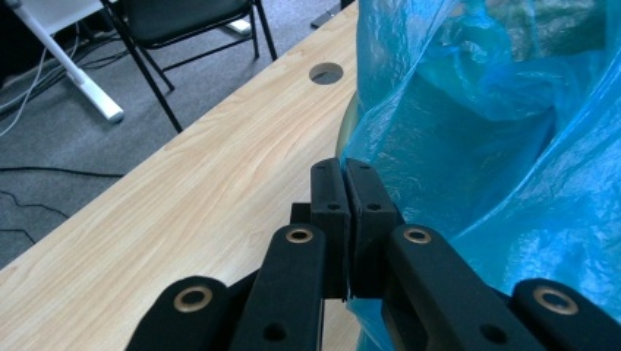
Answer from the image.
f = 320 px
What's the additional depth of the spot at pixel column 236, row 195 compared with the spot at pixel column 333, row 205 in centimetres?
about 27.7 centimetres

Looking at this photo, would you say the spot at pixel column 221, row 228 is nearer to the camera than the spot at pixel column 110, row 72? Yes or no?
yes

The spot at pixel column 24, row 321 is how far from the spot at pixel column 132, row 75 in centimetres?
about 150.8 centimetres

